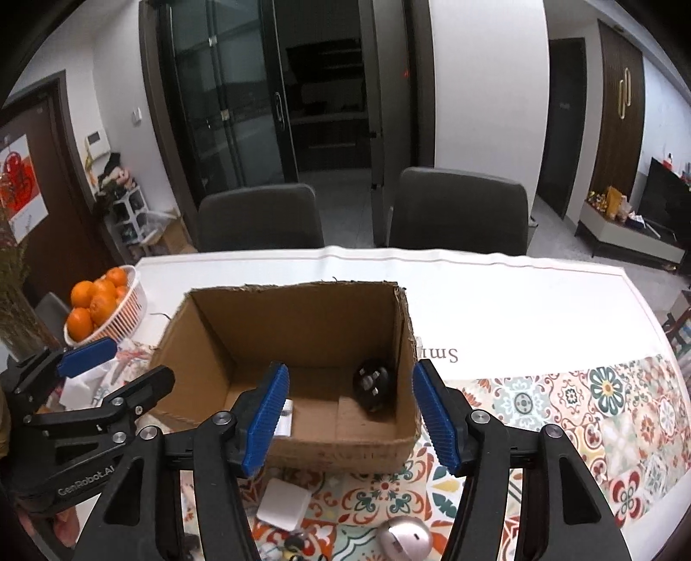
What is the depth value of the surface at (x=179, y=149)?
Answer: It's about 47.6 in away.
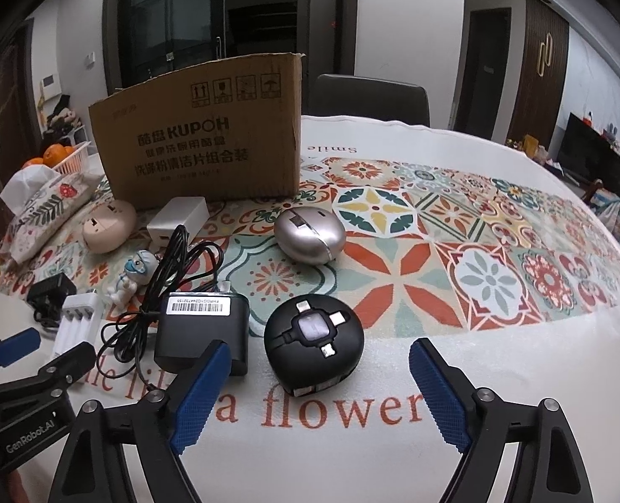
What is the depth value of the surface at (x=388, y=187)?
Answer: It's about 11.5 in away.
